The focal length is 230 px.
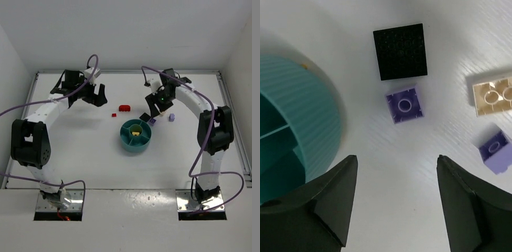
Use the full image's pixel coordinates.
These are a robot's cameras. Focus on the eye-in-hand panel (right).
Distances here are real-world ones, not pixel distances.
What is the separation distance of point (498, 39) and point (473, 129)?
90mm

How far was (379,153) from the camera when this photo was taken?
0.27 m

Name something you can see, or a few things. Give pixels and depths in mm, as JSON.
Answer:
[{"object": "tan brick", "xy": [499, 93], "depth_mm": 196}, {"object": "dish wall", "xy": [300, 118], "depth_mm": 174}, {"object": "lavender brick", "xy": [497, 151], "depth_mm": 209}, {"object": "purple brick", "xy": [405, 105], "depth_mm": 219}, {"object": "black plate", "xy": [401, 51], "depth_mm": 217}]

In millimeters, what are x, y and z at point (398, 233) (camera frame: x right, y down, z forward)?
(18, 149, 310)

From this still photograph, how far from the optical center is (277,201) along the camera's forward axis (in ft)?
0.26

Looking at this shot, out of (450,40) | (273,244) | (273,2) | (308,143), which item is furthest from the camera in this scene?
(273,2)

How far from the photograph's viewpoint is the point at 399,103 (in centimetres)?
21.9

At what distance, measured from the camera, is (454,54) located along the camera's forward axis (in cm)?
21.0

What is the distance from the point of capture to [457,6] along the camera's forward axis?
19.5 centimetres

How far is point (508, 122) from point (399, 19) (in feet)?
0.49

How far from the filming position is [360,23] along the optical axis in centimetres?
21.8

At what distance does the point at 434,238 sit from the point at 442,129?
0.16 m

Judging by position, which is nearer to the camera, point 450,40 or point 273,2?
point 450,40

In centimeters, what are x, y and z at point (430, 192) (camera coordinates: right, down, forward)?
(5.4, 8.2, 27.4)

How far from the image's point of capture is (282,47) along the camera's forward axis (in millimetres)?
244

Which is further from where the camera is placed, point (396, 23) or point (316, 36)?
point (316, 36)

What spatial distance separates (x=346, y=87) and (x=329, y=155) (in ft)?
0.25

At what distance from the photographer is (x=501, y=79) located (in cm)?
18.9
